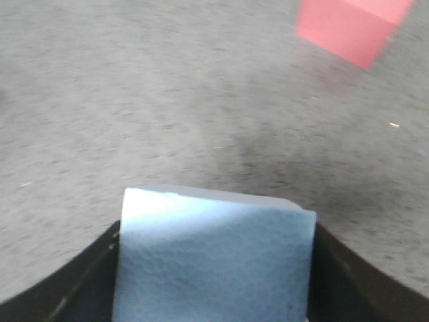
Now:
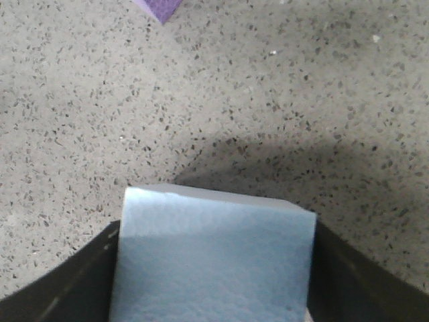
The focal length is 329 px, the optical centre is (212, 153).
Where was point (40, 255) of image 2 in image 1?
out of view
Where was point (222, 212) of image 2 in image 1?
moved
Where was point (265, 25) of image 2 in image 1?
[12, 172]
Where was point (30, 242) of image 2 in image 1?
out of view
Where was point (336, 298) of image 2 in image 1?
on the gripper
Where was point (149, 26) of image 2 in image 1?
out of view
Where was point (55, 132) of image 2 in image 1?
out of view
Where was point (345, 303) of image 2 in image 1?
on the gripper
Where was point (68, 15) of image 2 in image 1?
out of view
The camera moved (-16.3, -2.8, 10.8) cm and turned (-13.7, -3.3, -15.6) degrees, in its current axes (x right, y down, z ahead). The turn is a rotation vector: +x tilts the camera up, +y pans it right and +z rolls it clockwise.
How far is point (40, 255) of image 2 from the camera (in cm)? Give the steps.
Match in image 1: out of view, so can't triangulate
Depth ≈ 17.8 cm
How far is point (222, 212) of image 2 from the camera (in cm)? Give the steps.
Match in image 1: it moved, so can't triangulate
Depth ≈ 9.4 cm
